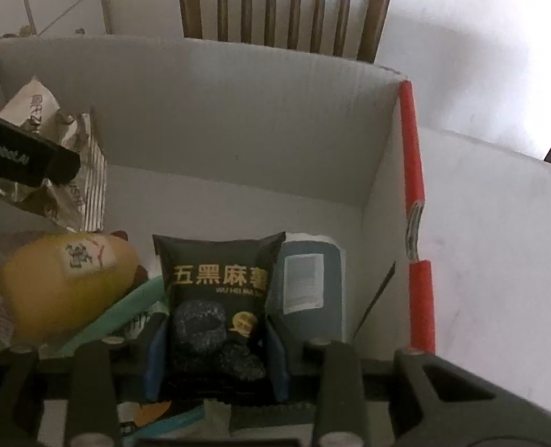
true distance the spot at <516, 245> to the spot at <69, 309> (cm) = 31
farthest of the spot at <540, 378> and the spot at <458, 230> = spot at <458, 230>
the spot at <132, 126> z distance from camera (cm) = 27
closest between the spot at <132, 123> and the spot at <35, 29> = spot at <132, 123>
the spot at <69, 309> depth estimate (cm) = 17
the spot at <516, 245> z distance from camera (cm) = 29
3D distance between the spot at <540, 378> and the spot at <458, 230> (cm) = 12
